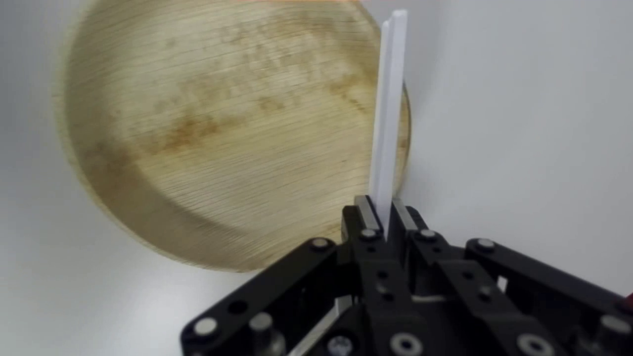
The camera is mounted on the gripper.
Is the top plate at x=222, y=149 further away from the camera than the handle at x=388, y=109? Yep.
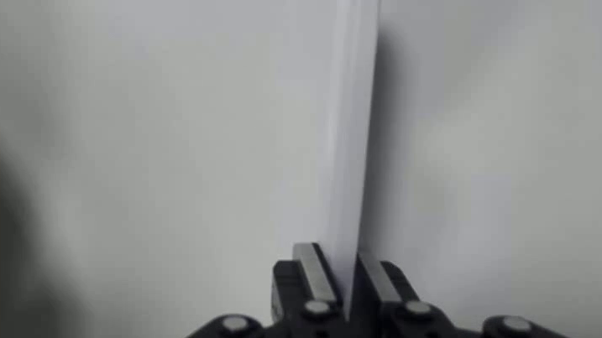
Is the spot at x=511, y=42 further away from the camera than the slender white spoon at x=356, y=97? Yep.
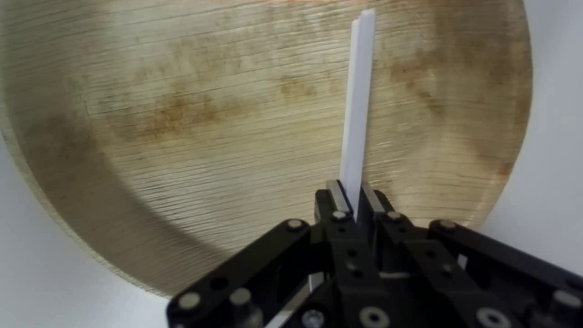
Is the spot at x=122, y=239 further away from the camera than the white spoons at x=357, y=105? Yep.
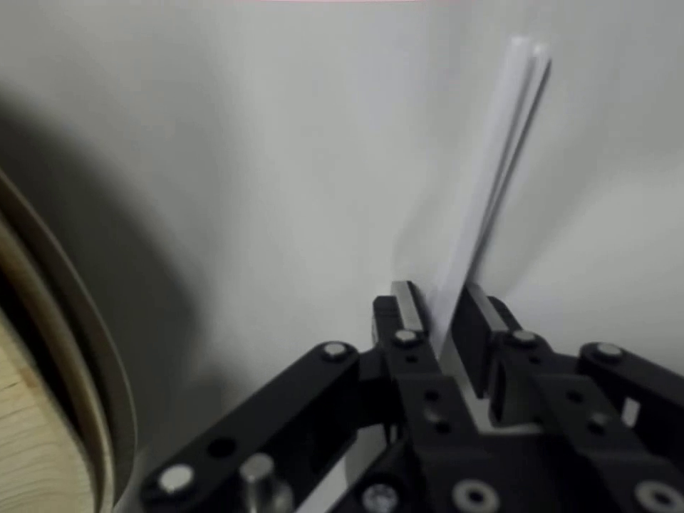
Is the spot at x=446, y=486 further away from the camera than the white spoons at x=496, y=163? Nope.
